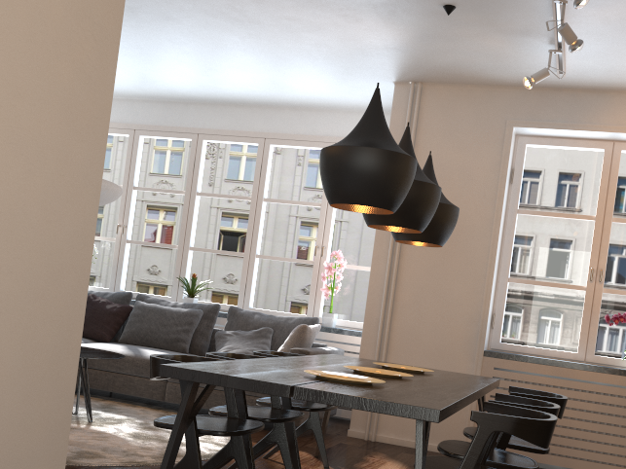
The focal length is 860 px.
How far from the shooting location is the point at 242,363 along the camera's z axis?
12.6ft

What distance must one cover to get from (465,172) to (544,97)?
2.55 feet

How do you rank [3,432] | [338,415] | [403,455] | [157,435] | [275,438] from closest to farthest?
[3,432] < [275,438] < [157,435] < [403,455] < [338,415]

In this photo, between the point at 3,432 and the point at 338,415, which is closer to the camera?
the point at 3,432

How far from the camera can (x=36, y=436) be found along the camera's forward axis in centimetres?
156

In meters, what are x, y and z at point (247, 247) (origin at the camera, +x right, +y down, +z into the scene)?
(-0.61, 0.13, 8.07)

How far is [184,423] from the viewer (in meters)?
3.35

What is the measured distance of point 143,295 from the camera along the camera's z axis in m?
7.72

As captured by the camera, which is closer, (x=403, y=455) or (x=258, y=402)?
(x=258, y=402)

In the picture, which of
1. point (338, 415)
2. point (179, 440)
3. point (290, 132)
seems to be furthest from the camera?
point (290, 132)

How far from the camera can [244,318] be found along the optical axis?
288 inches

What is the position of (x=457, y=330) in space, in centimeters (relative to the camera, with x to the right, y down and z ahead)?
(109, 73, 649)

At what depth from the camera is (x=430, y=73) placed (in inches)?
256

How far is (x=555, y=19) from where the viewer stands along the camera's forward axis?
5.03 metres

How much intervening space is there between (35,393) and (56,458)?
0.17 meters

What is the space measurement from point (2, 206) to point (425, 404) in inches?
79.3

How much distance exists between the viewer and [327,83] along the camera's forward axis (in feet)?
23.4

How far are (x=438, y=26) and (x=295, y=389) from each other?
3.12m

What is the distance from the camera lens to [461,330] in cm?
648

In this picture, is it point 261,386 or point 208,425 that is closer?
point 261,386

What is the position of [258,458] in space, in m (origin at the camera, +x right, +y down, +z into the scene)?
(-0.33, 1.38, 5.19)

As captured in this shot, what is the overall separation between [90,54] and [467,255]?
17.0 feet

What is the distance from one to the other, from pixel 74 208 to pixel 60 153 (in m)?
0.11
